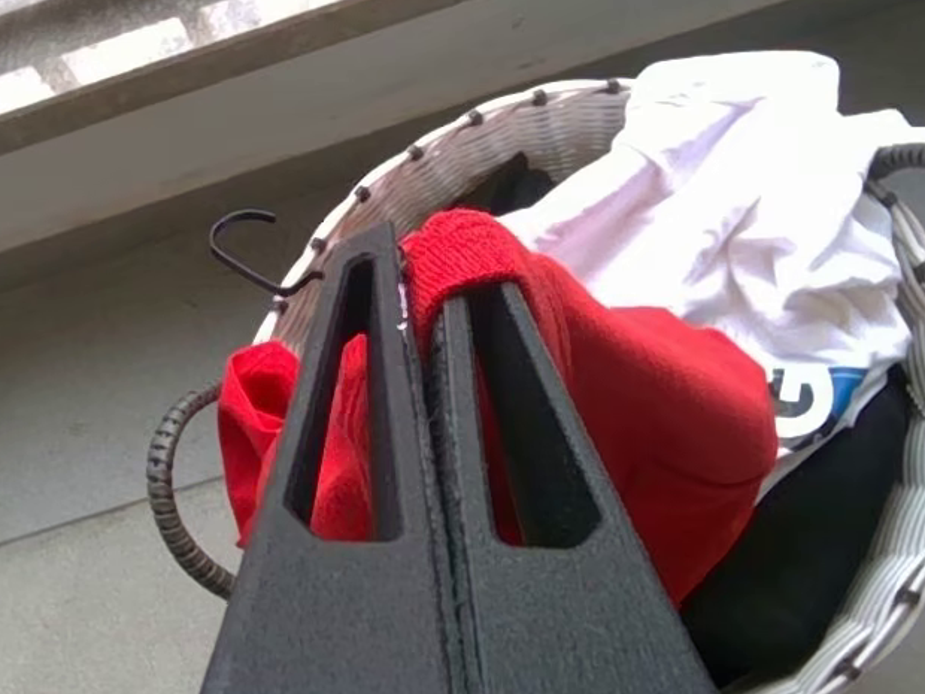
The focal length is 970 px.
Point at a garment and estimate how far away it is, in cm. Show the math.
Pixel: (718, 224)
Edge pixels: (631, 91), (900, 357)
Size in pixels = sqrt((900 - 631)^2 + (357 - 91)^2) = 378 px
True size ≈ 19.1 cm
Distance = focal length * true size / size in pixels = 970 * 19.1 / 378 = 49.0 cm
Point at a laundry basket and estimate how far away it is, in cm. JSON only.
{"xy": [552, 123], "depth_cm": 57.3}
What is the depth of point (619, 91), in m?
0.55
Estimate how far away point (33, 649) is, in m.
0.85
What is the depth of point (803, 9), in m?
0.85
